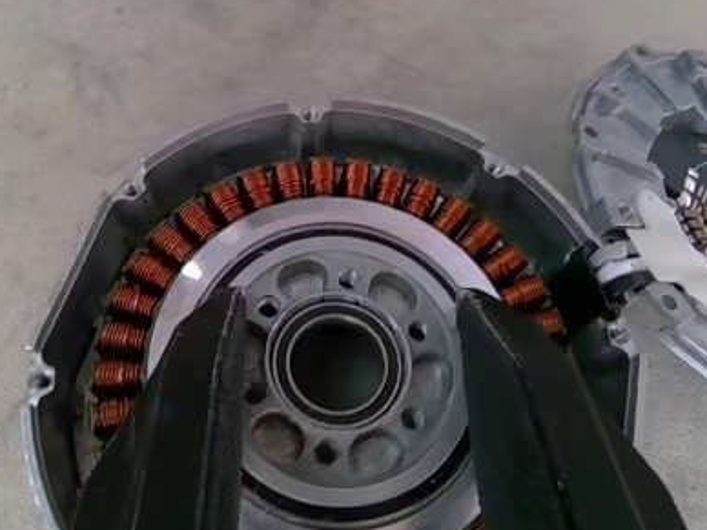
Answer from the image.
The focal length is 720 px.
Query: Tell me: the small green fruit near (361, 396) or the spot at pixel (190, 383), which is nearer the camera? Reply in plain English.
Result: I can't see the small green fruit here.
